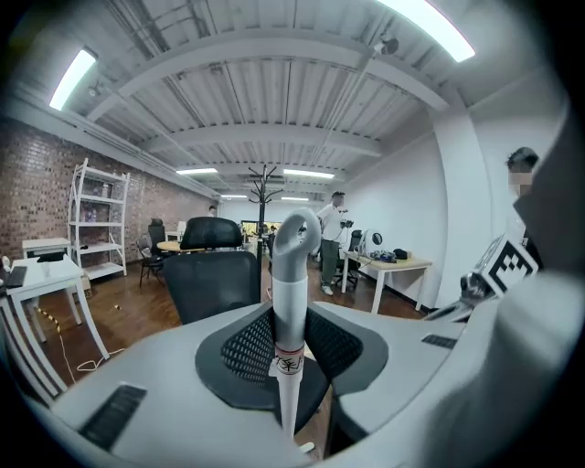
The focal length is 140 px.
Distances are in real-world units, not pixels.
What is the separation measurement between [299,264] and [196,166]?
5.03 metres

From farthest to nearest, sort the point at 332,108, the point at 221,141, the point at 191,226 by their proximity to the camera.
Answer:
the point at 221,141 > the point at 332,108 > the point at 191,226

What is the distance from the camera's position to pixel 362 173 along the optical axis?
326.9 cm

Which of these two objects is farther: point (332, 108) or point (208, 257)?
point (332, 108)

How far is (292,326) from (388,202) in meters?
3.15

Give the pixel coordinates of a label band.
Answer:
[290,362]

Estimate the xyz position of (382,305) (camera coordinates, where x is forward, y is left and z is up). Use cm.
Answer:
(177.3, -144.9, -117.2)

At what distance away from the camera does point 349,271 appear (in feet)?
9.15

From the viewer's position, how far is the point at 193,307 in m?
0.49

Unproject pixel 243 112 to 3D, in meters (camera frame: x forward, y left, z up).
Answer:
(1.897, 0.803, 2.056)

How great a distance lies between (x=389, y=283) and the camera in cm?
227.9

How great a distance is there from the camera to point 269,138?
221.7 cm

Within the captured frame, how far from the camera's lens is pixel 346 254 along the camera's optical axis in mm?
2229

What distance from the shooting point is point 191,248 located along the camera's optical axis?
61.8cm

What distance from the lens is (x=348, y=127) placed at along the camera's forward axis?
2.18 meters

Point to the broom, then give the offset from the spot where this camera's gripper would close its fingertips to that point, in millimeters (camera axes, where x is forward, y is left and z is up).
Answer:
(292, 292), offset (-24, 6, 13)

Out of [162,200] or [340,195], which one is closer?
[340,195]

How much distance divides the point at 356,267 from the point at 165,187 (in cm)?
559.6

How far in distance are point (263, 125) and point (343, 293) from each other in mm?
3404
